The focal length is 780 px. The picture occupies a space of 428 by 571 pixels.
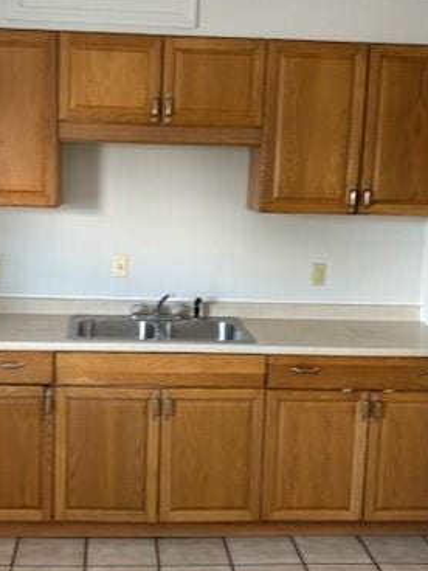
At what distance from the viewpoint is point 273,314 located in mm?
3767

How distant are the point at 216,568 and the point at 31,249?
1.64 m

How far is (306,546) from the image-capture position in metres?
3.32

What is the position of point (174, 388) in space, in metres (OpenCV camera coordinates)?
(-0.16, 0.42, 3.19)

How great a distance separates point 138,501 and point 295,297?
4.05ft

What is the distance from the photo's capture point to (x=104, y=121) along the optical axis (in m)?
3.25

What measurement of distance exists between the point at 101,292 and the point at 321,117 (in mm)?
1282

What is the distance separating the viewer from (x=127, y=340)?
330 cm

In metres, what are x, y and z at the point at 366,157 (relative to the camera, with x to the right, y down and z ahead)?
(0.66, -0.56, 3.43)

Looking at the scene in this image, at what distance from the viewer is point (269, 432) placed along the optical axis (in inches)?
129

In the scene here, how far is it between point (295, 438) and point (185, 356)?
1.93 ft

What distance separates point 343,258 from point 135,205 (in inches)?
40.7

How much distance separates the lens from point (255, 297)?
376 centimetres

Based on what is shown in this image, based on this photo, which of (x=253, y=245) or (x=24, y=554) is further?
(x=253, y=245)

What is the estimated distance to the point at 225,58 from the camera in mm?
3299

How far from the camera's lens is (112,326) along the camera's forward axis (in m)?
3.58

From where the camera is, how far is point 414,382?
3.32m

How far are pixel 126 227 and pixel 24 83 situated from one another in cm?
82

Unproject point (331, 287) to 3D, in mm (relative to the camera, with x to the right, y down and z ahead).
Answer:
(564, 12, 3809)
